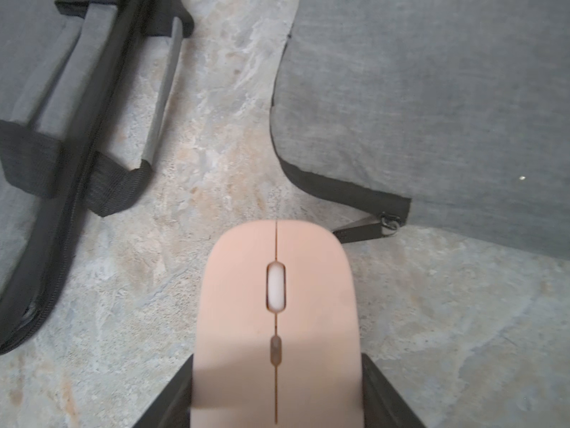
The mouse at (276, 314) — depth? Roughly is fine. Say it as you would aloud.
three inches

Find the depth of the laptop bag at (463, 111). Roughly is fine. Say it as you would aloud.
four inches

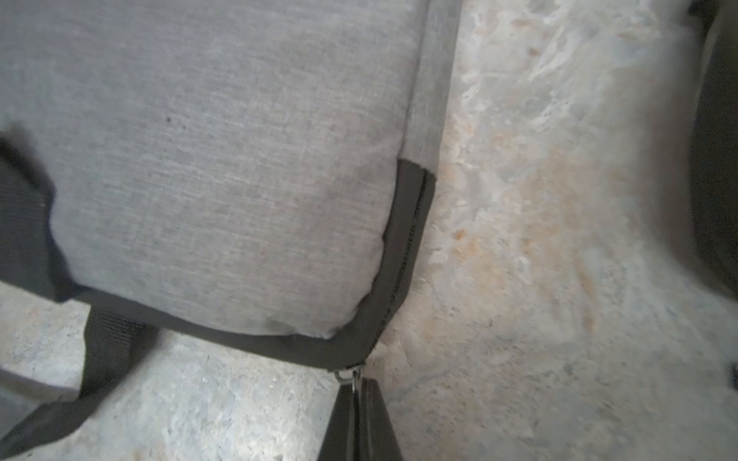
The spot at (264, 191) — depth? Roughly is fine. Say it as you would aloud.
three inches

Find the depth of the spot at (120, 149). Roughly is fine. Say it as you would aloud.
four inches

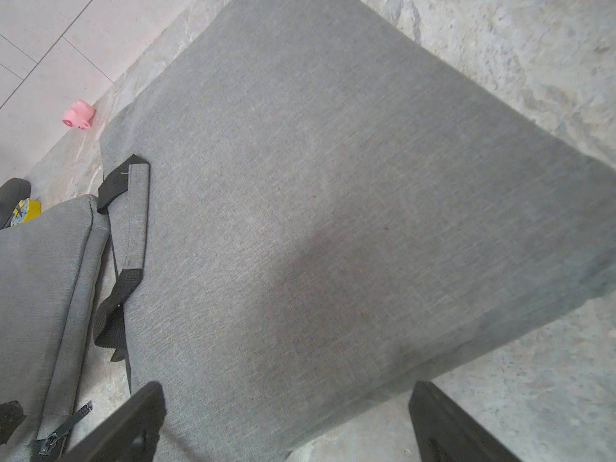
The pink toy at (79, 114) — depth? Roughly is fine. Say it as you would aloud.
sixteen inches

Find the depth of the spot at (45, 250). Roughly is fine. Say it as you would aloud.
eleven inches

